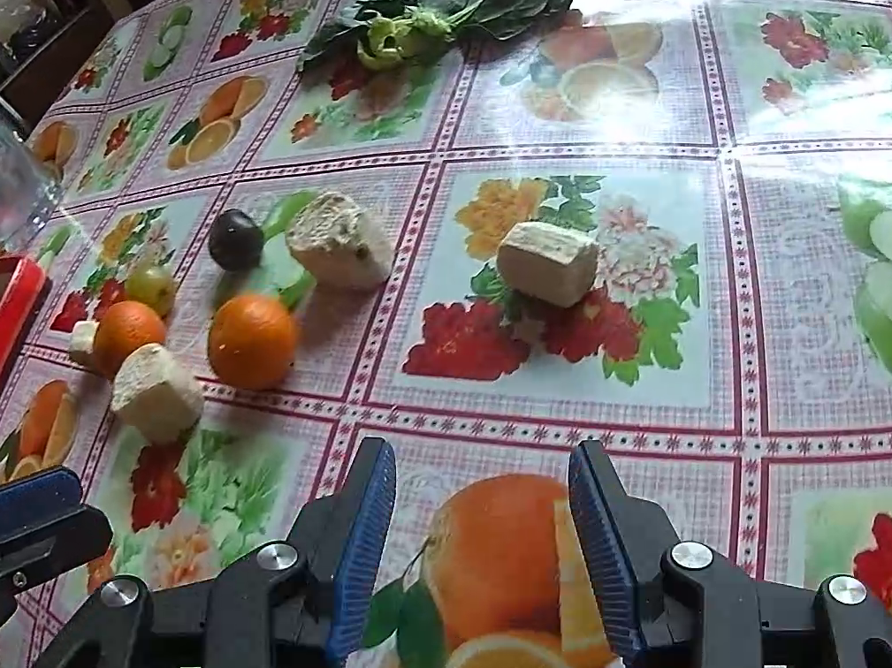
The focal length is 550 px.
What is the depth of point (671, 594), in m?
0.073
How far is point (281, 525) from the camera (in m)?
0.156
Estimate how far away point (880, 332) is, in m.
0.133
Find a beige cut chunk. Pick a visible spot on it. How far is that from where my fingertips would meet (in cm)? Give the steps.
Where the fingertips would meet: at (480, 463), depth ≈ 12.9 cm
Beige cut chunk: at (542, 261), depth ≈ 16.4 cm
Forward = object depth − fingertip depth = 16.4 − 12.9 = 3.5 cm
Right of the fingertips ≈ 1.9 cm
Down from the fingertips ≈ -5.2 cm
Total distance = √(forward² + right² + down²) = √(3.5² + 1.9² + (-5.2)²) = 6.5 cm
